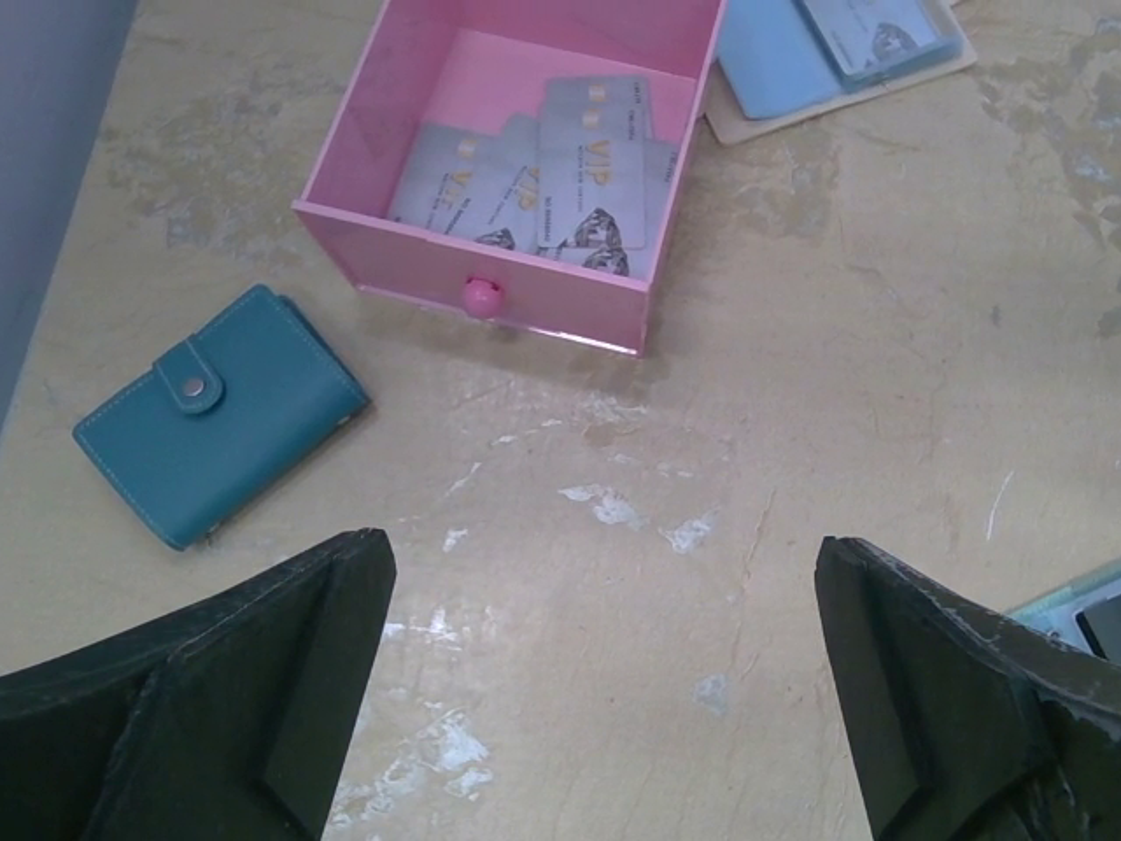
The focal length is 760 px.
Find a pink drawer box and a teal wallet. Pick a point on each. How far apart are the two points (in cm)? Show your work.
Pink drawer box: at (463, 56), depth: about 41.1 cm
Teal wallet: at (246, 395), depth: about 33.5 cm
Offset across the image: about 20.4 cm
Depth offset = 41.1 - 33.5 = 7.6 cm
Straight-line distance = sqrt(offset across the image^2 + depth offset^2) = sqrt(20.4^2 + 7.6^2) = 21.8 cm
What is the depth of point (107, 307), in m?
0.374
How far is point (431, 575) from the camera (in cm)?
34.1
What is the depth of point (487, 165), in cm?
39.3
